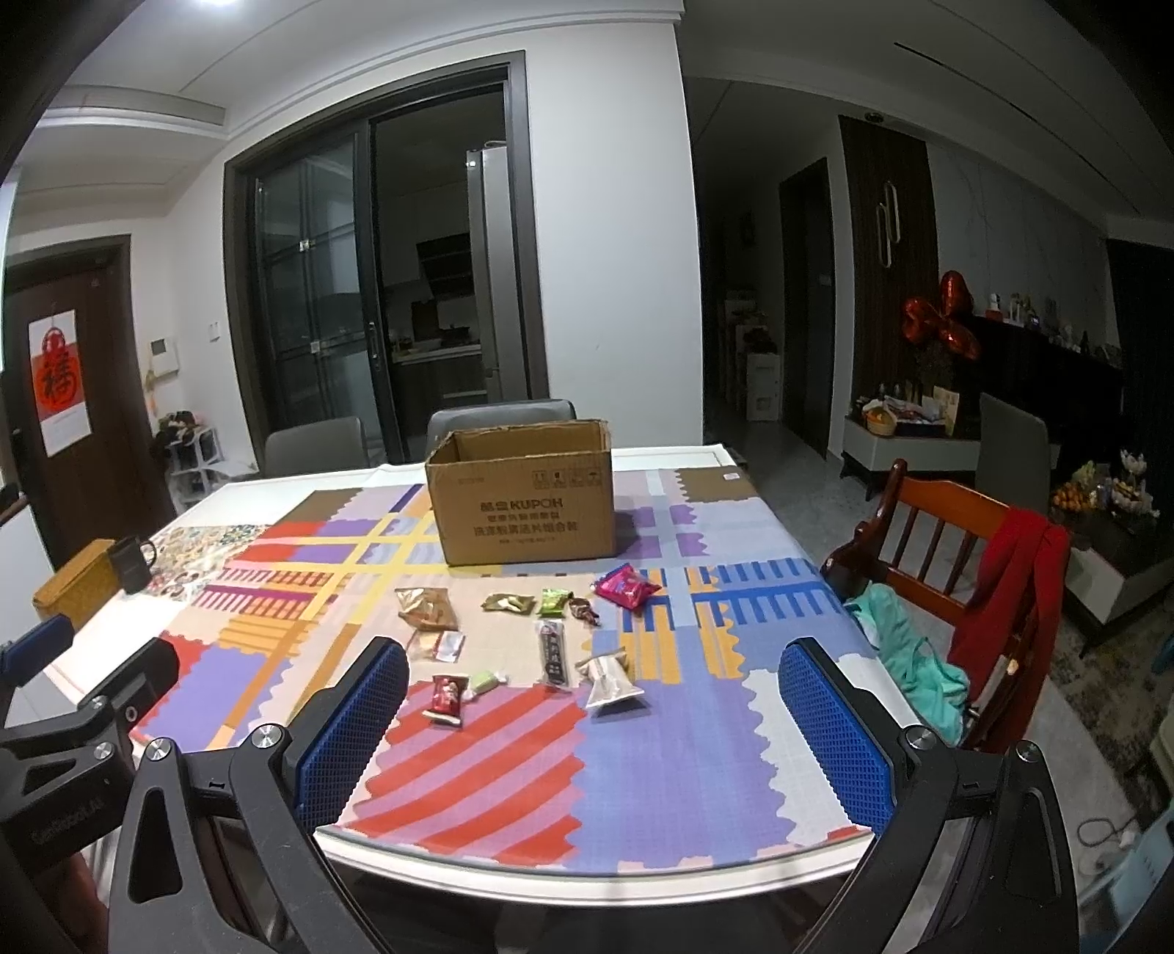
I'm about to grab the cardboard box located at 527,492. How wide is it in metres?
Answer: 0.228
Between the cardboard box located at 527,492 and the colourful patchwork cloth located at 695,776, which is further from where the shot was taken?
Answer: cardboard box
